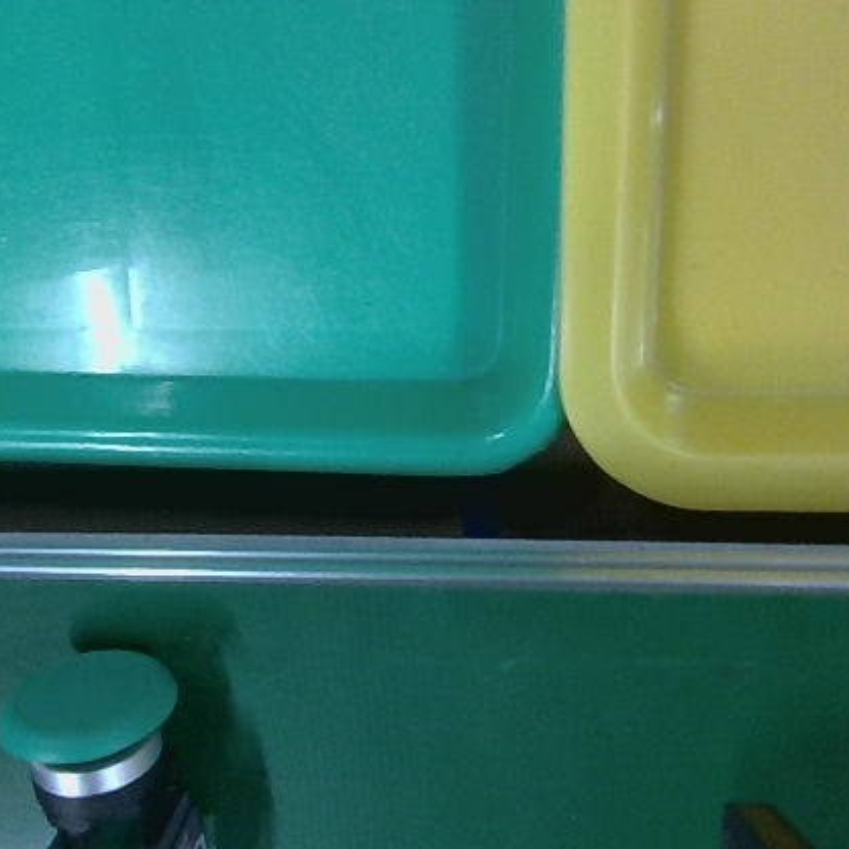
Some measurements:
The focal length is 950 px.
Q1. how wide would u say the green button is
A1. 3.9 cm

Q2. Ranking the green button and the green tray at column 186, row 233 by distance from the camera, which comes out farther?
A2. the green tray

